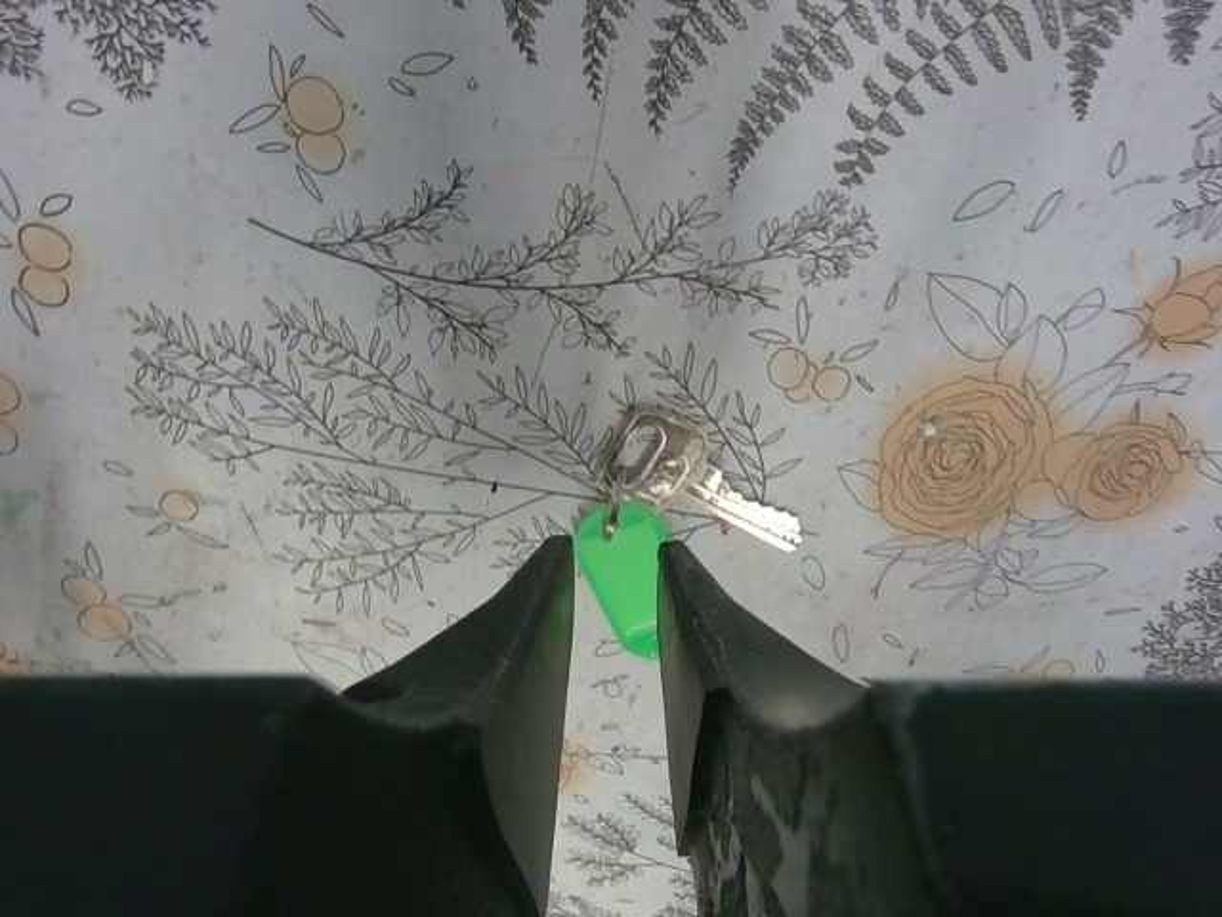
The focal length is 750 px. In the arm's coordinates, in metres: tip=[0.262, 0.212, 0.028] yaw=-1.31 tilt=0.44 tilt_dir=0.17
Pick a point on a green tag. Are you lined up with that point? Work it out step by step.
Green tag: pixel (621, 564)
Spot straight below the gripper: (611, 502)
Offset right in the image ≈ 0.002 m
Offset up in the image ≈ -0.016 m
Image right, in the arm's axes = (cos(yaw), sin(yaw)) = (cos(-1.31), sin(-1.31)) = (0.258, -0.966)
Image up, in the arm's axes = (-sin(yaw), cos(yaw)) = (0.966, 0.258)
Move = offset right · image right + offset up · image up = 0.002 · (0.258, -0.966) + (-0.016) · (0.966, 0.258) = (-0.015, -0.006) m
Goal = tip + move = (0.262, 0.212) + (-0.015, -0.006) = (0.247, 0.206) m
Length of the move = √((-0.015)² + (-0.006)²) = 0.016 m
Lined up (within 0.02 m)? 0.016 < 0.02, so yes
